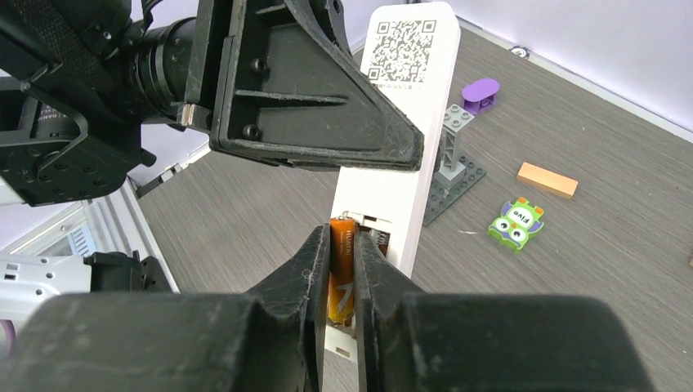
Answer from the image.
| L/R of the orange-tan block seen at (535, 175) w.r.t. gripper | right |
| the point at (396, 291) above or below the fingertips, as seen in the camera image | below |
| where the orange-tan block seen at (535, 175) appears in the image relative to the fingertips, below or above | above |
